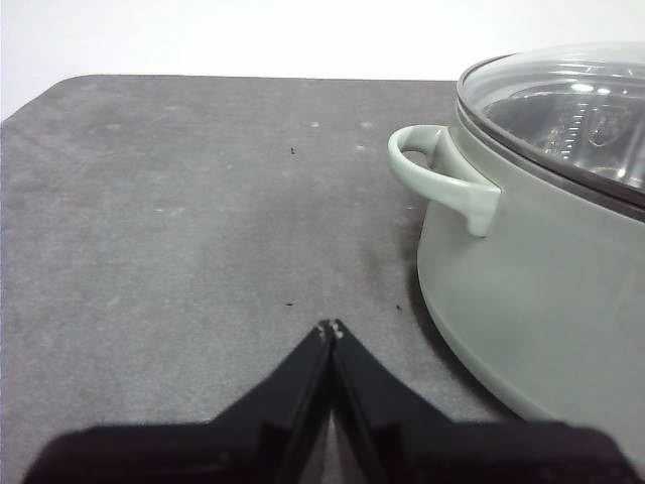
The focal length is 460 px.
Q: The steamer at (524, 304) — depth, in cm?
A: 19.9 cm.
Q: Measured from the camera, is point (520, 305) farther than the lid at (564, 101)? (yes/no)
A: No.
Q: Report the depth value at point (628, 297). Give it in cm.
A: 16.5 cm.
Q: I want to know how far point (535, 121) is from the camera. Give it in cm.
A: 30.8 cm.
Q: Answer this for the image: point (120, 75) closer to the camera than point (58, 351)? (yes/no)
A: No.
Q: What's the depth to point (388, 452), in cm?
A: 6.1 cm.
